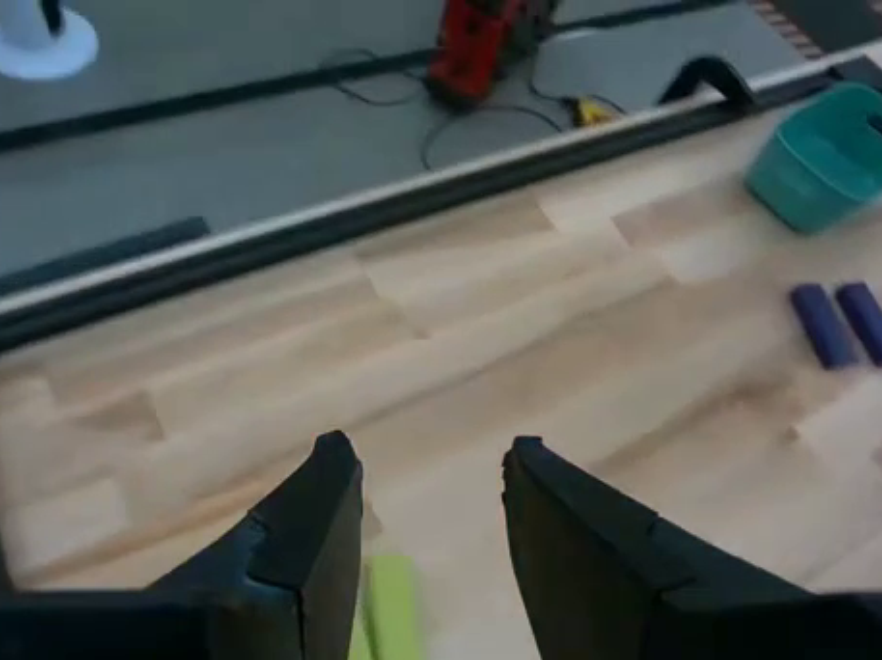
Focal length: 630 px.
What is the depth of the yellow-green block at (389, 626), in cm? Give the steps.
True span ≈ 2.9 cm
Endpoints: (370, 629), (419, 622)
Apparent span = sqrt((419 - 370)^2 + (629 - 622)^2) = 49 px
Depth = focal length * true span / apparent span = 630 * 2.9 / 49 = 37.3 cm
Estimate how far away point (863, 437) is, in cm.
47.6
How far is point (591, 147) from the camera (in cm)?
56.4
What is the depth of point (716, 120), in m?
0.614
